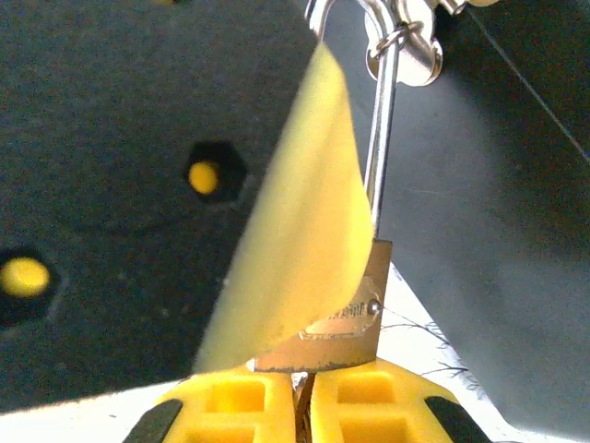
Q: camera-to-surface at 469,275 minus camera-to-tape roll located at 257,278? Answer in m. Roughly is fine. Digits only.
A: no tape roll in view
Q: what is distance between the surface at 395,50 and the surface at 230,383
Answer in m. Roughly is fine. Digits only.
A: 0.08
Q: Could you tell me how far apart the padlock located at 336,323 and the surface at 546,328 really are? Answer in m. Roughly is fine. Digits only.
A: 0.07
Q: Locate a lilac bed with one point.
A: can't see any lilac bed
